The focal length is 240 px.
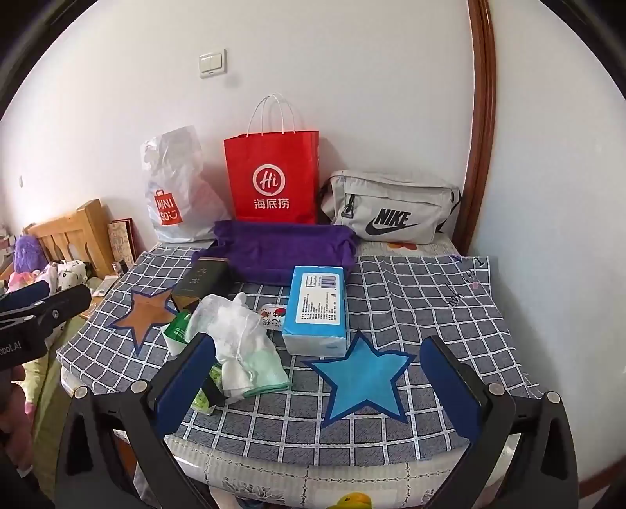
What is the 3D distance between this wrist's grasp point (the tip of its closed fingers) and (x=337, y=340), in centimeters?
20.8

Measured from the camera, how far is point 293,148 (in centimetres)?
53.1

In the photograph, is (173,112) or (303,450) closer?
(303,450)

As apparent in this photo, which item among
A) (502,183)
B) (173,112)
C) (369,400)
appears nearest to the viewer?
(369,400)

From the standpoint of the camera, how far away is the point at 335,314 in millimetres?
350

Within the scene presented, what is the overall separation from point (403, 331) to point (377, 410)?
0.479 feet

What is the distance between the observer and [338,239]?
0.594 metres

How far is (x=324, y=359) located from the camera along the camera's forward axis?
0.350 m

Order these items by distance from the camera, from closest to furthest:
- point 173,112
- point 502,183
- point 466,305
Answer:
point 466,305, point 502,183, point 173,112

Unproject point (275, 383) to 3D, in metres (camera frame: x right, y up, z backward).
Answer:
(-0.058, -0.157, -0.296)

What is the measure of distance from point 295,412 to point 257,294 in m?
0.250

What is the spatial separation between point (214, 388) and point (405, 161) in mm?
727

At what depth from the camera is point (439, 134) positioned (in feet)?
1.910

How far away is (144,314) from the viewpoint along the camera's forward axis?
1.317 feet

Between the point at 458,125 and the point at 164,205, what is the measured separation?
0.882 m

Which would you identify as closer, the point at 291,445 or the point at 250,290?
the point at 291,445

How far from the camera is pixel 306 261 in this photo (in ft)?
1.801

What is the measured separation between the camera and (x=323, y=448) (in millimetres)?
233

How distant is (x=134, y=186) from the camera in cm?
70.0

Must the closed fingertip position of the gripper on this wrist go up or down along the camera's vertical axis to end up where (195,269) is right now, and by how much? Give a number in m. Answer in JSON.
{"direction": "up", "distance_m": 0.030}

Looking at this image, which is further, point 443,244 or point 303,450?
point 443,244

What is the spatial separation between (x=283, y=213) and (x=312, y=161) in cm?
16.1

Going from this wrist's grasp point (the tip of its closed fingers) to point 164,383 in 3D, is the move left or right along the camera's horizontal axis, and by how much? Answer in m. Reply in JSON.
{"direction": "left", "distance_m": 0.054}

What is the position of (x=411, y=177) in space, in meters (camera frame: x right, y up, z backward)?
(0.261, 0.250, -0.607)

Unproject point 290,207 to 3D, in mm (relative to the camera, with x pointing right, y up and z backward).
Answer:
(-74, 156, -620)

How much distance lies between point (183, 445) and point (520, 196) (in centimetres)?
83.7

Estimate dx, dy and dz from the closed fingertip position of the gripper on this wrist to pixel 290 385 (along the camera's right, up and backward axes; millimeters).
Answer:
(-39, -124, -169)
